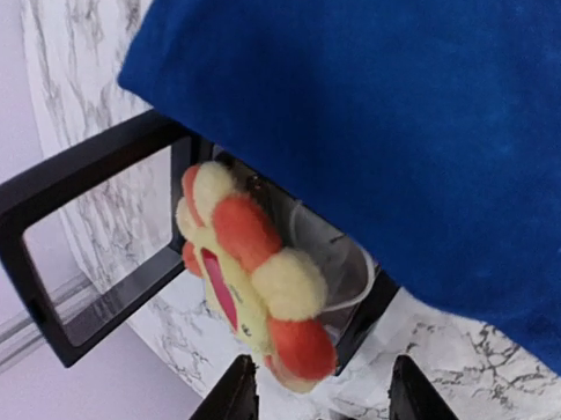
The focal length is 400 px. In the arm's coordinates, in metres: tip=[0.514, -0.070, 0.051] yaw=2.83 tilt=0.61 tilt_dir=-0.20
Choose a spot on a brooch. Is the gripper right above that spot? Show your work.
Brooch: pixel (251, 282)
Spot straight below the gripper: (349, 344)
Offset right in the picture ≈ -0.017 m
Offset up in the picture ≈ 0.028 m
Picture right, in the arm's axes = (cos(yaw), sin(yaw)) = (cos(2.83), sin(2.83)) = (-0.952, 0.307)
Picture up, in the arm's axes = (-sin(yaw), cos(yaw)) = (-0.307, -0.952)
Move = offset right · picture right + offset up · picture up = -0.017 · (-0.952, 0.307) + 0.028 · (-0.307, -0.952) = (0.008, -0.032) m
Goal = tip + move = (0.514, -0.070) + (0.008, -0.032) = (0.522, -0.102) m
Length of the move = √(0.008² + (-0.032)²) = 0.033 m
Lined up (within 0.02 m)? 0.033 ≥ 0.02, so no
